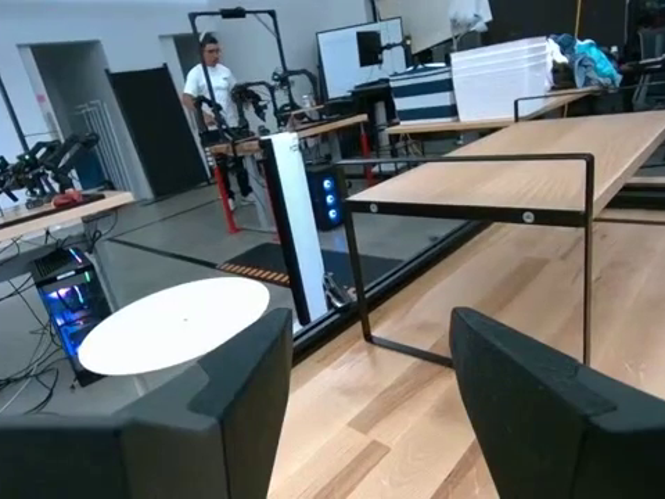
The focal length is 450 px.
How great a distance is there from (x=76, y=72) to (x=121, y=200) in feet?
13.372

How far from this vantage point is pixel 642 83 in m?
3.271

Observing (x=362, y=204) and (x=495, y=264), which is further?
(x=495, y=264)

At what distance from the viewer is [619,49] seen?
3.306 metres

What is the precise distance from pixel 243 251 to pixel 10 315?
1.661 metres

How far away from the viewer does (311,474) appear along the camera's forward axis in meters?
0.305

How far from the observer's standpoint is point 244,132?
397.5 centimetres

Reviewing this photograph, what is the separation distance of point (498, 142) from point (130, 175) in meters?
5.964

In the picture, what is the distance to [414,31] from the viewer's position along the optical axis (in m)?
5.453

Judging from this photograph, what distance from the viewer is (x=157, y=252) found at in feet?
13.233

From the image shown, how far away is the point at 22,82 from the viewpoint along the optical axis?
468.5cm

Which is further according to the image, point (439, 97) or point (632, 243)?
point (439, 97)

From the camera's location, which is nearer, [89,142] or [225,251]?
[89,142]

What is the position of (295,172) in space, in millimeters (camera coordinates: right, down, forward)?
(-153, -320, 1877)

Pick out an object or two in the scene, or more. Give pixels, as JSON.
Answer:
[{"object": "shelf", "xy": [539, 147]}]

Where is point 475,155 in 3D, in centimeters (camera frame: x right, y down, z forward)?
(14.3, -9.3, 44.6)

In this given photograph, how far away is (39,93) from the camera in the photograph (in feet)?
15.697

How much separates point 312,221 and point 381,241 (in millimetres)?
1377
